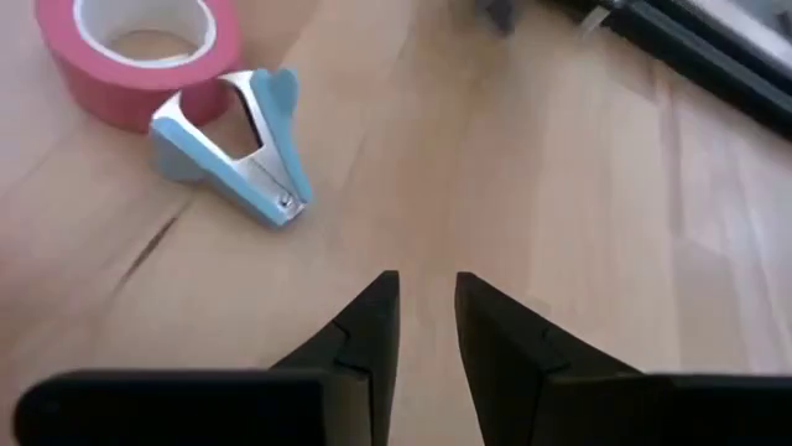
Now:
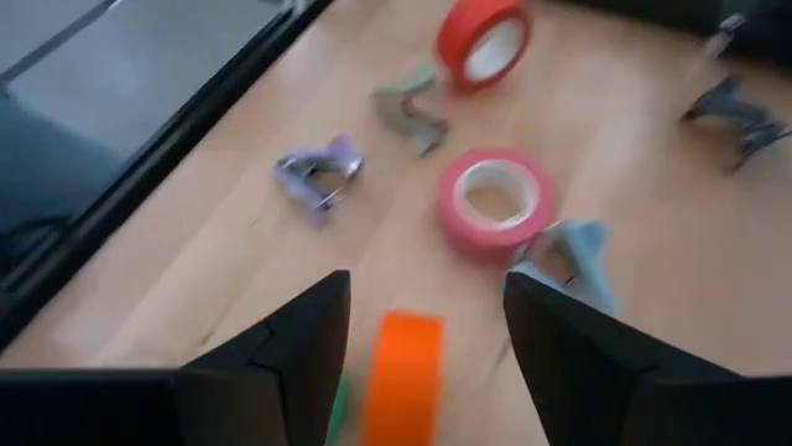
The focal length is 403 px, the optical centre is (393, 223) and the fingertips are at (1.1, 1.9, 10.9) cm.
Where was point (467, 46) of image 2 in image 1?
out of view
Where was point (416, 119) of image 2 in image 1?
out of view
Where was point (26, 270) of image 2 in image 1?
out of view
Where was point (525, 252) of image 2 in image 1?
[177, 100]
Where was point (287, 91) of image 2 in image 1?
out of view
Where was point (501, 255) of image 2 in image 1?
[151, 110]
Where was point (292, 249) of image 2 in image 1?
out of view
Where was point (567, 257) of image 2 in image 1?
[250, 119]
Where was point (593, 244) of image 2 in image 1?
[283, 103]
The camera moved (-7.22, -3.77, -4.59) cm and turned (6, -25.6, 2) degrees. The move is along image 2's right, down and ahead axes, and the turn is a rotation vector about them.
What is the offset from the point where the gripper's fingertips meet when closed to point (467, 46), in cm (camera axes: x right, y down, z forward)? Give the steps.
Same point in image 1: out of view, so can't triangulate
Estimated depth ≈ 24.6 cm
Right of the camera = (x - centre x) × depth / focal length = (467 - 393) × 24.6 / 403 = 4.5 cm
Down from the camera = (y - centre y) × depth / focal length = (46 - 223) × 24.6 / 403 = -10.8 cm
Offset = (right, down, depth) - fingertips = (4.5, -10.8, 24.6) - (1.1, 1.9, 10.9) = (3.4, -12.7, 13.7) cm
Would the fingertips close on that exact spot? no
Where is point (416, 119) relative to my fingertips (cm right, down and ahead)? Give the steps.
Same point in image 1: out of view, so can't triangulate
Estimated depth ≈ 26.3 cm
Right of the camera = (x - centre x) × depth / focal length = (416 - 393) × 26.3 / 403 = 1.5 cm
Down from the camera = (y - centre y) × depth / focal length = (119 - 223) × 26.3 / 403 = -6.8 cm
Offset = (right, down, depth) - fingertips = (1.5, -6.8, 26.3) - (1.1, 1.9, 10.9) = (0.4, -8.7, 15.4) cm
Would the fingertips close on that exact spot? no
